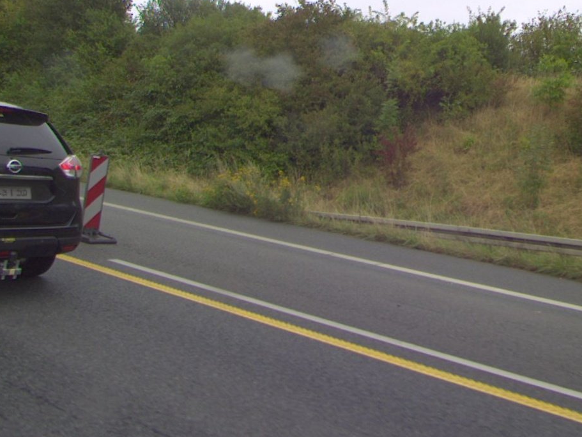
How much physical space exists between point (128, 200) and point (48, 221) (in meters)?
11.0

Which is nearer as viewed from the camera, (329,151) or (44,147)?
(44,147)

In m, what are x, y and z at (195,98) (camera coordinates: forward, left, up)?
(25.31, 3.67, 4.52)

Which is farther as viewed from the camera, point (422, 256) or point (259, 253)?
point (422, 256)

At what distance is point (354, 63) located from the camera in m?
23.4

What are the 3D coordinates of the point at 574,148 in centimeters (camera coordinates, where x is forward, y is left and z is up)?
(1802, -855, 200)

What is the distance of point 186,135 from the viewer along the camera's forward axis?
23.3 m

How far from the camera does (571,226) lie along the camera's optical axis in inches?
595

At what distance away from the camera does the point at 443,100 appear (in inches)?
928

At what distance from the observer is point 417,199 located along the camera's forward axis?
727 inches

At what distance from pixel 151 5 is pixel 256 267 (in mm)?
28978

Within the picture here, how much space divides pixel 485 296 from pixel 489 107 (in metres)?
15.4

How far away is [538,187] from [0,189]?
1410cm

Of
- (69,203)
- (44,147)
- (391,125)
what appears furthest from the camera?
(391,125)

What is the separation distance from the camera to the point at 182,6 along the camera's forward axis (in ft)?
107

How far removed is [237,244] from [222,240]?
412 mm

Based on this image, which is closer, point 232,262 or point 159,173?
point 232,262

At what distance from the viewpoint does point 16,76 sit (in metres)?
32.6

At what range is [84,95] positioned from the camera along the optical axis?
93.0 feet

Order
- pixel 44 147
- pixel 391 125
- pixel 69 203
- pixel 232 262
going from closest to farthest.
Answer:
pixel 69 203, pixel 44 147, pixel 232 262, pixel 391 125

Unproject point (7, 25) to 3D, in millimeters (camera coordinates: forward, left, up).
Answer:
(36351, 15263, 10171)

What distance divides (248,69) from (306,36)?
2.86 meters

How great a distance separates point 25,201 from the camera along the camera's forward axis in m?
5.37
